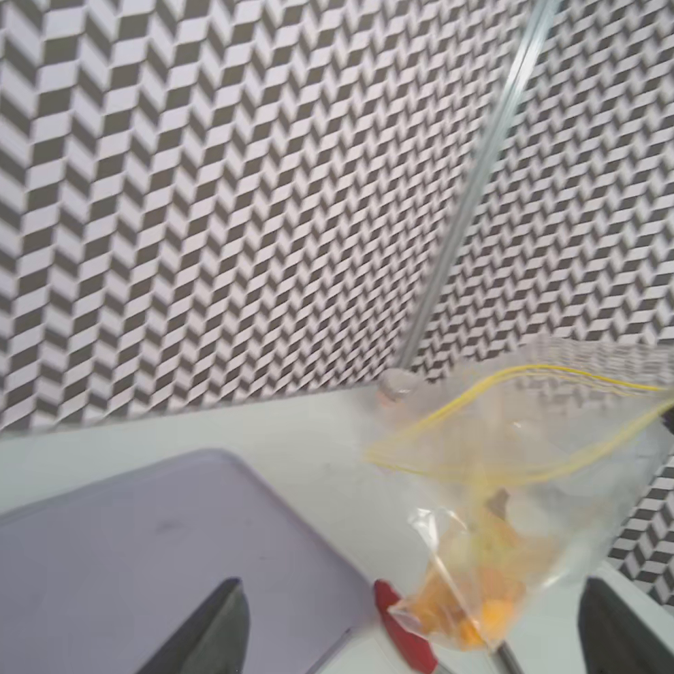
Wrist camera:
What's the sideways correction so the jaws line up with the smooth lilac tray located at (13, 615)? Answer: 26.4 cm to the left
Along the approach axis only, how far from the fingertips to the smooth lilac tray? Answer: Roughly 14.3 cm
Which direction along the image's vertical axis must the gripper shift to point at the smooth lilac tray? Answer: Down
